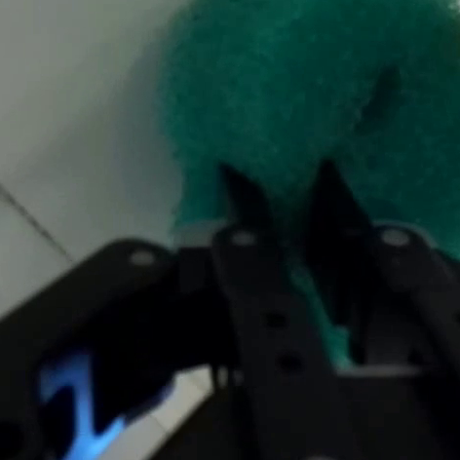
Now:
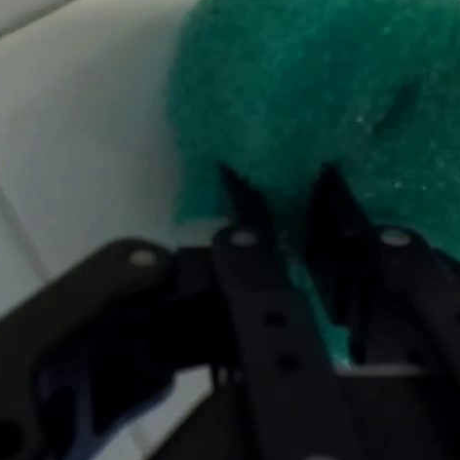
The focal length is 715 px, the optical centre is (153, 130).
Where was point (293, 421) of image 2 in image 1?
on the gripper
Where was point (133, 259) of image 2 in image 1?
on the gripper
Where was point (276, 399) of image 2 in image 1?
on the gripper
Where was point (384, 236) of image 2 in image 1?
on the gripper
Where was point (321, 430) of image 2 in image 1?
on the gripper
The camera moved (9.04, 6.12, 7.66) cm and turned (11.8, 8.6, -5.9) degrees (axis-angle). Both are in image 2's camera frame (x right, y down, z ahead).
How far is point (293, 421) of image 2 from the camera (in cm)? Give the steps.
Match in image 1: it moves with the camera, so can't triangulate
Depth ≈ 7.6 cm
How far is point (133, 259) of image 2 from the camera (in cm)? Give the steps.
Match in image 1: it moves with the camera, so can't triangulate
Depth ≈ 11.9 cm
